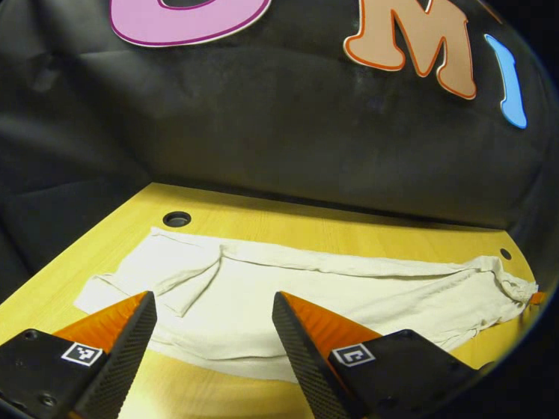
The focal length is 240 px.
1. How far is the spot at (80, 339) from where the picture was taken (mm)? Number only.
61
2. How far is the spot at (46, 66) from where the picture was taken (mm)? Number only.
156
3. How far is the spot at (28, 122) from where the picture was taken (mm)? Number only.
189
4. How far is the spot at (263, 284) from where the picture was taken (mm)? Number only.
255
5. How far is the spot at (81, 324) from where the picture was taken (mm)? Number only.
72
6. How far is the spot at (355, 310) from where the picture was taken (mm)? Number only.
235
